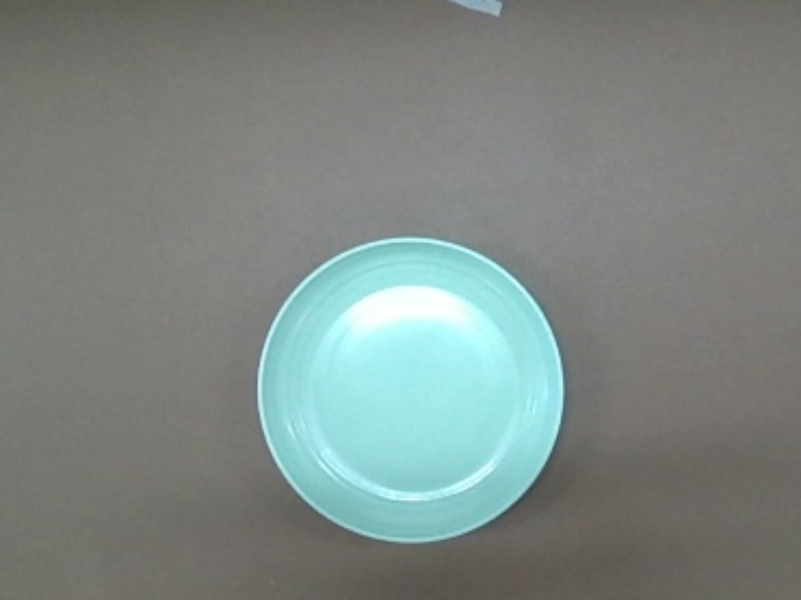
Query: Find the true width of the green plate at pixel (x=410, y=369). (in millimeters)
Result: Around 197mm across.
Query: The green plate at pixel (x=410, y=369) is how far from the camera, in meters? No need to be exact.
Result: The depth is 0.56m.
